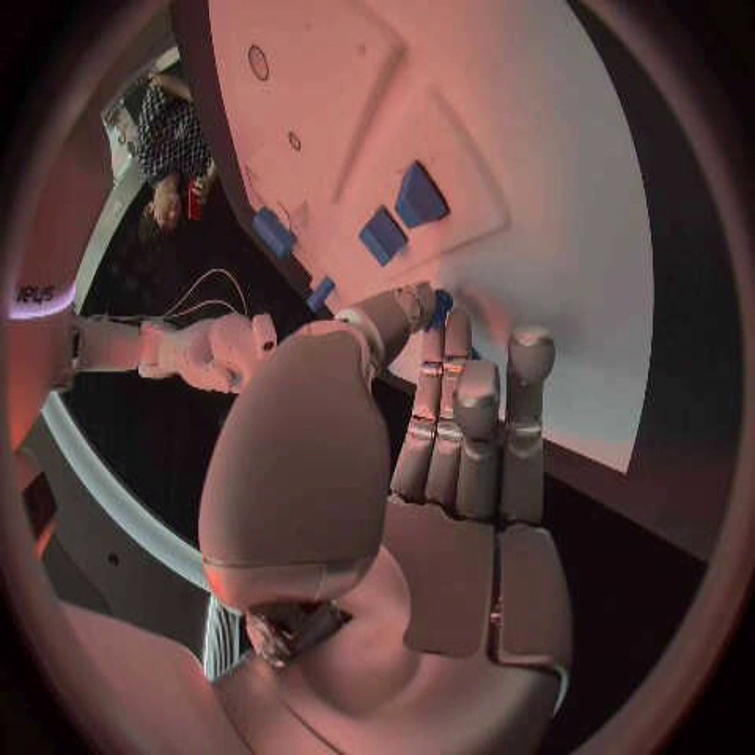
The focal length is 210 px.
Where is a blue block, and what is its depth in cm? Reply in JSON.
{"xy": [417, 203], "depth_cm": 7.6}
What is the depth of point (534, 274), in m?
0.080
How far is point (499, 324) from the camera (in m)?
0.122
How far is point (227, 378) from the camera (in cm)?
29.7
